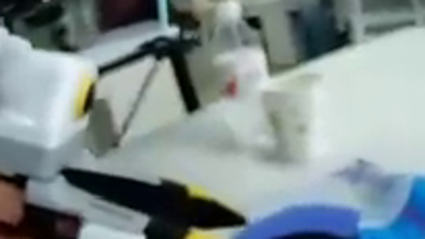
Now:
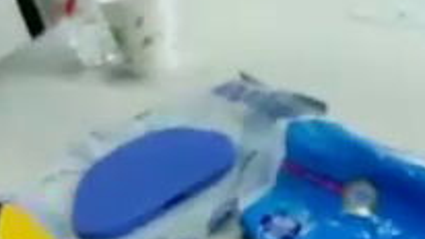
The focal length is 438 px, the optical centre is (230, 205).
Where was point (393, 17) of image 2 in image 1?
out of view
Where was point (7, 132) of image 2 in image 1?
hidden
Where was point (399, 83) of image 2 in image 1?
out of view
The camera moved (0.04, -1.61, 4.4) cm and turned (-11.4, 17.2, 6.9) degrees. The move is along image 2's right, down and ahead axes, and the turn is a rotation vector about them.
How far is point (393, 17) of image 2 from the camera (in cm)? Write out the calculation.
Match in image 1: out of view, so can't triangulate
Estimated depth ≈ 42.3 cm
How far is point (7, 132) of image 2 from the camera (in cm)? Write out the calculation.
Match in image 1: hidden, so can't triangulate
Estimated depth ≈ 37.5 cm
